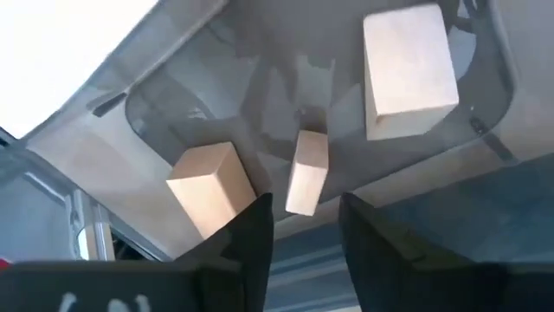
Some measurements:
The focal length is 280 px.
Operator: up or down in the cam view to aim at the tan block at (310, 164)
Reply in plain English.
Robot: Up, toward the tan block at (310, 164).
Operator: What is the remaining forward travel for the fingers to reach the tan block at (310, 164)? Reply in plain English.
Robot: 0.014 m more.
